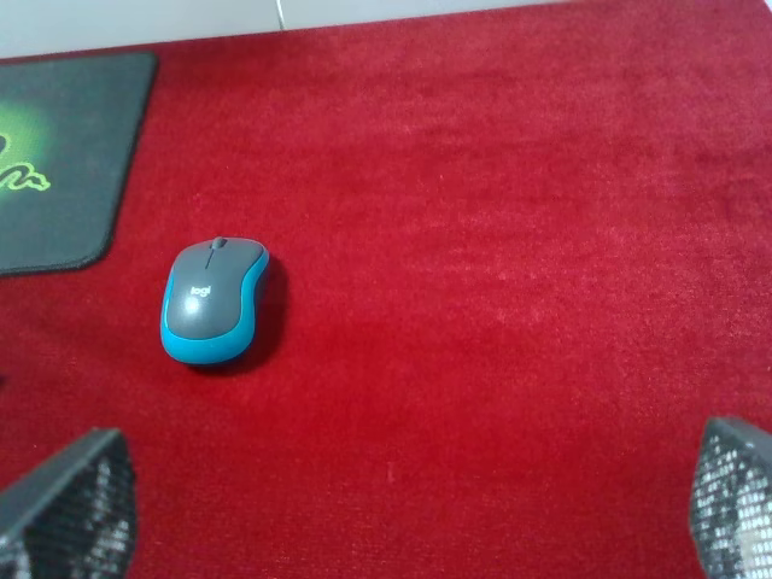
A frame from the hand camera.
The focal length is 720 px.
the mouse ahead of fingertips along the approach axis = 298 mm
the mouse left-right relation to gripper = left
